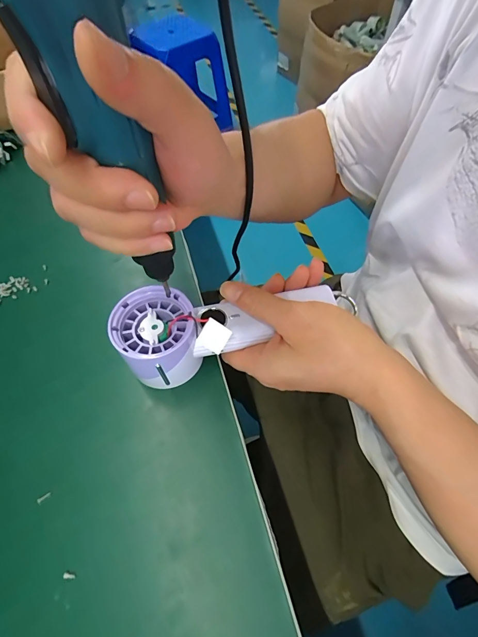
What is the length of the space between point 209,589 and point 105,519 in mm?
84

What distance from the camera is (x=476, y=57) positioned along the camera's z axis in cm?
21.1

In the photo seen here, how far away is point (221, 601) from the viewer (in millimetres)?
208

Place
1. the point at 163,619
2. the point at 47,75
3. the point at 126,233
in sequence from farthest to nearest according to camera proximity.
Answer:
the point at 163,619
the point at 126,233
the point at 47,75

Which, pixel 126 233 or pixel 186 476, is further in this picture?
pixel 186 476

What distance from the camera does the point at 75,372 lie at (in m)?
0.303

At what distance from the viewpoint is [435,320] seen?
296mm

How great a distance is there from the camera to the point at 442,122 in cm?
24.3

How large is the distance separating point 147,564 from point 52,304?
24.4 cm

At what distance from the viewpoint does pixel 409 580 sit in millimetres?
344

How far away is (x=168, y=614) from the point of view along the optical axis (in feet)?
0.685

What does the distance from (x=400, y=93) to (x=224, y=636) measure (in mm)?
392

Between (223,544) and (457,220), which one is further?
(457,220)

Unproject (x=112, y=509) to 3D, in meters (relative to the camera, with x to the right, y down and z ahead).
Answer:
(-0.089, 0.135, 0.241)

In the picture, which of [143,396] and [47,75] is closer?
[47,75]

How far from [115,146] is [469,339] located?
0.265 m

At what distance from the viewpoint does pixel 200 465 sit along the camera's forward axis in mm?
254

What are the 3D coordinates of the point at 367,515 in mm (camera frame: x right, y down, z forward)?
(130, 199, 345)

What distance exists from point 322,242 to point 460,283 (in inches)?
13.83

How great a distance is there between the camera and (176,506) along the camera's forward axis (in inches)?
9.43

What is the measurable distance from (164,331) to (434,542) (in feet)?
1.132

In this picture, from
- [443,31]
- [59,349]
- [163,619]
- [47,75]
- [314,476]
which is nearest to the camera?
[47,75]

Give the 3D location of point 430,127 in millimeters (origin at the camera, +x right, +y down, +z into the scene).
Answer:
(141, -141, 252)
